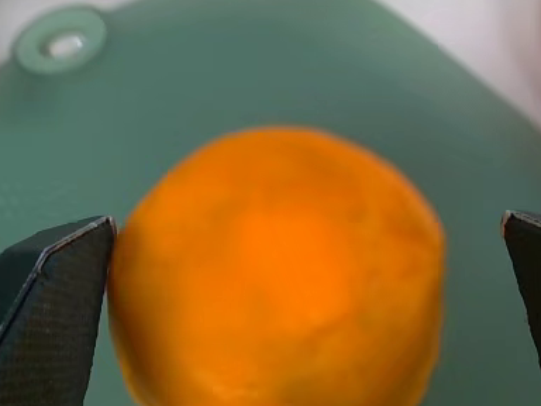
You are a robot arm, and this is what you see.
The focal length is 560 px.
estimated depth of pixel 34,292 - 3 in
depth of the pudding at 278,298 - 3 in
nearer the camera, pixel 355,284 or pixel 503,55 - pixel 355,284
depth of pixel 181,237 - 4 in
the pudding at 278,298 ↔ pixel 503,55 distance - 6 in
